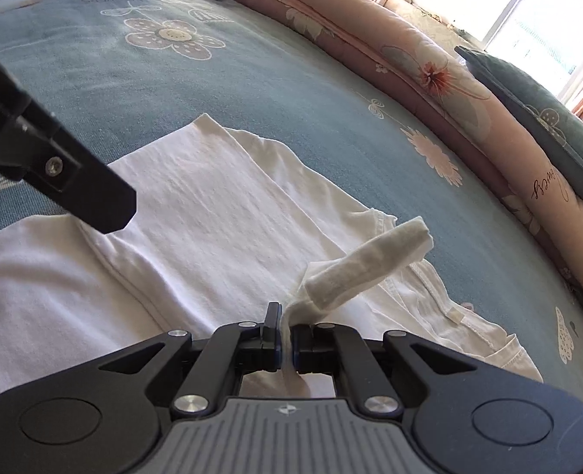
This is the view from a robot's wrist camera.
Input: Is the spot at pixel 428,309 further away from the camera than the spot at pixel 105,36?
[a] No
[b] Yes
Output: [a]
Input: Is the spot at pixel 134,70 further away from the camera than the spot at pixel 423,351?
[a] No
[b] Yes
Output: [b]
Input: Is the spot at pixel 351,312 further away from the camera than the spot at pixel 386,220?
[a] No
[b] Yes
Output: [a]
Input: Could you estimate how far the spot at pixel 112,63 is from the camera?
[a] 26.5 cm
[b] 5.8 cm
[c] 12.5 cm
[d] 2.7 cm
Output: [a]
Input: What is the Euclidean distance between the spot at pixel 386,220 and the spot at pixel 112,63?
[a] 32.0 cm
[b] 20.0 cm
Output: [a]
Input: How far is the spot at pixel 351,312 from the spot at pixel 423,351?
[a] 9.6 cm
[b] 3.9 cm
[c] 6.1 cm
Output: [a]
